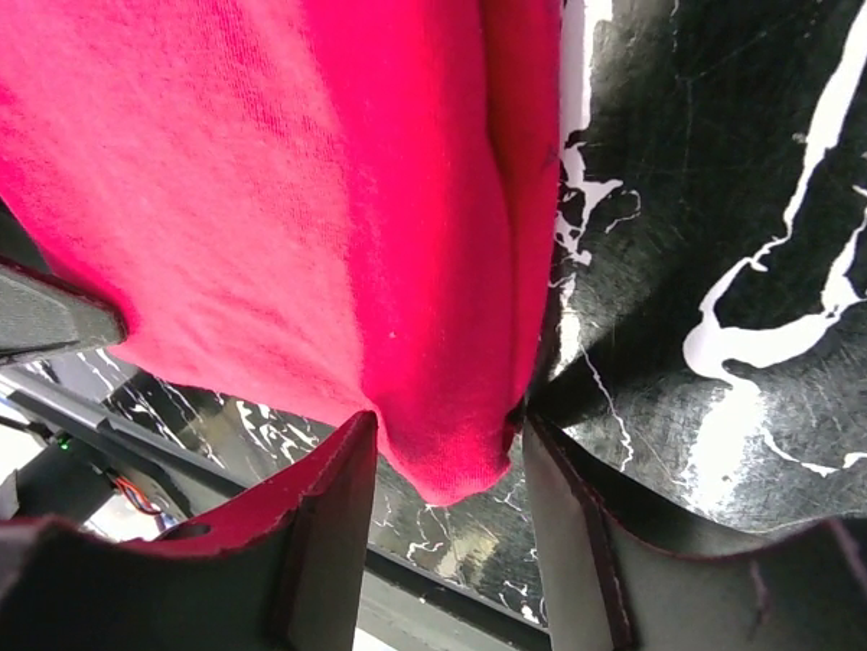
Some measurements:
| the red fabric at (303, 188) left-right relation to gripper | left |
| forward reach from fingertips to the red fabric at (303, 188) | 1.7 centimeters |
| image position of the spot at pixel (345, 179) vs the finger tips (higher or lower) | higher |
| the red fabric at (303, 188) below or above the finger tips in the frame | above |
